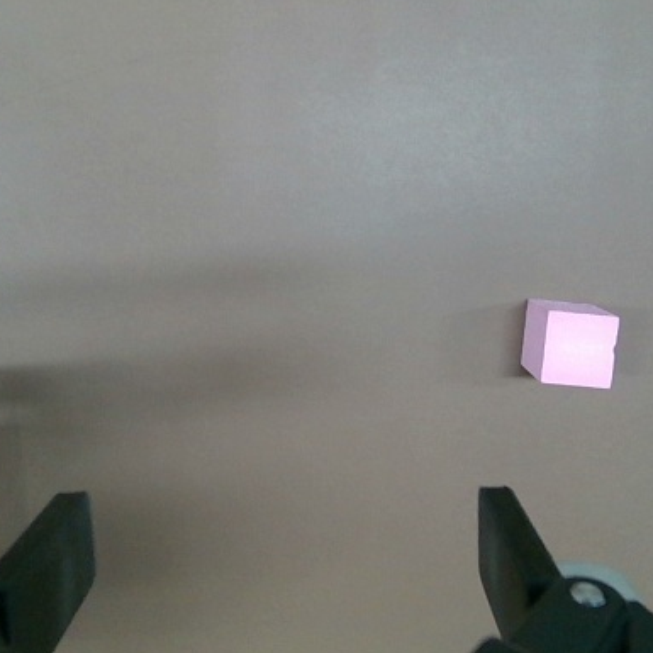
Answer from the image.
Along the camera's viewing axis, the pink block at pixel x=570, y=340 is 54.6 cm out.
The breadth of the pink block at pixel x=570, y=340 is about 7.3 cm.
